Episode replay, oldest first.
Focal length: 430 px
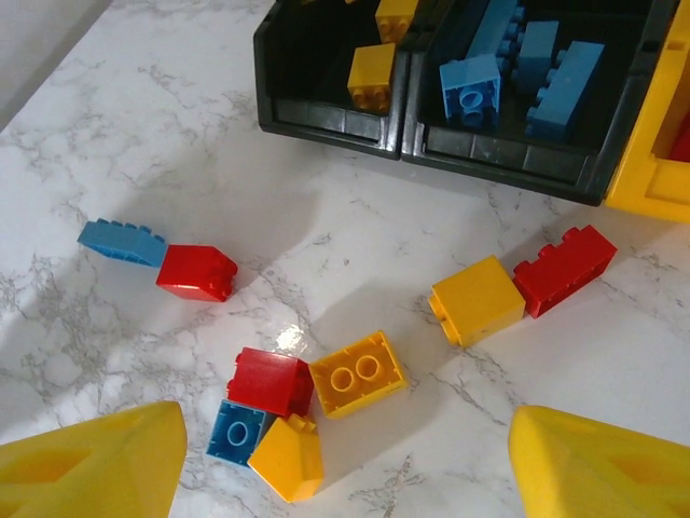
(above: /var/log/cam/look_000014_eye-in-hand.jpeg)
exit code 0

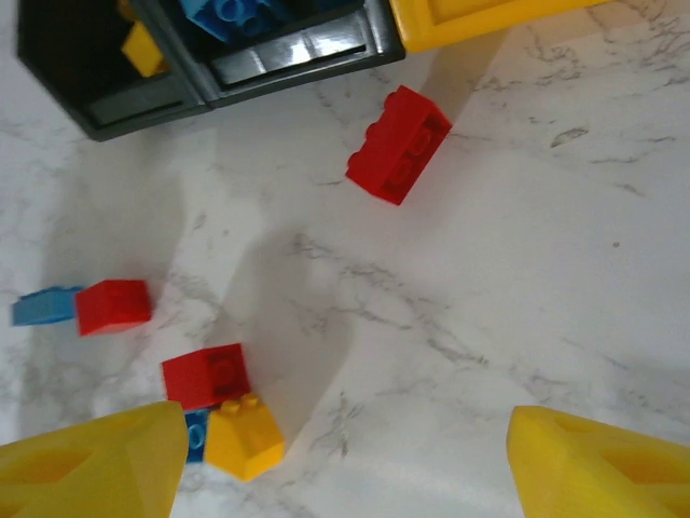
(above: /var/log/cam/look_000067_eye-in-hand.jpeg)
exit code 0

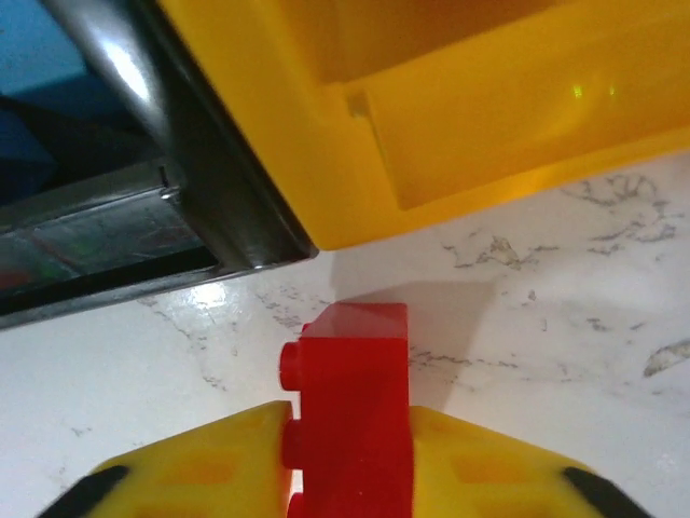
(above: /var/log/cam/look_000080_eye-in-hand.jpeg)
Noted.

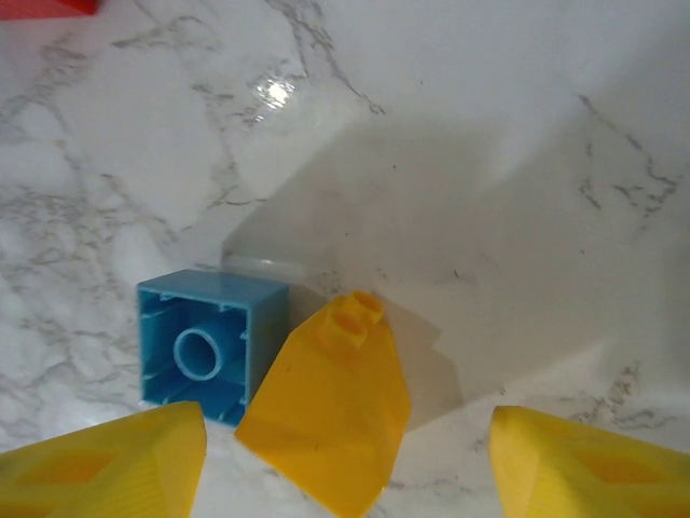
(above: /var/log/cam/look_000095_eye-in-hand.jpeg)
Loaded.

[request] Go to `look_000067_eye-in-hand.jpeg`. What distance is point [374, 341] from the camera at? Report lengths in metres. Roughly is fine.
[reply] about 0.22 m
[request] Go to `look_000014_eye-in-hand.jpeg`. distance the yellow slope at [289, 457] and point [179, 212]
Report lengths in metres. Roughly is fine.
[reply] about 0.23 m
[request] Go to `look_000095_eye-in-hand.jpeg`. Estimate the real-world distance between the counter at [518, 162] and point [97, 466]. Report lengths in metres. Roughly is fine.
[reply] about 0.10 m
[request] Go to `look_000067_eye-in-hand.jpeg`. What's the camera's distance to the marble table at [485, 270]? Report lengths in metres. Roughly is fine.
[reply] about 0.20 m
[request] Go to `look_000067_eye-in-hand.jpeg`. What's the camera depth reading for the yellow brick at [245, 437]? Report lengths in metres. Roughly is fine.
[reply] about 0.23 m
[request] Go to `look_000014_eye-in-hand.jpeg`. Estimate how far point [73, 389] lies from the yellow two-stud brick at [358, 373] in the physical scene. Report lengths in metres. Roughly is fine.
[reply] about 0.23 m
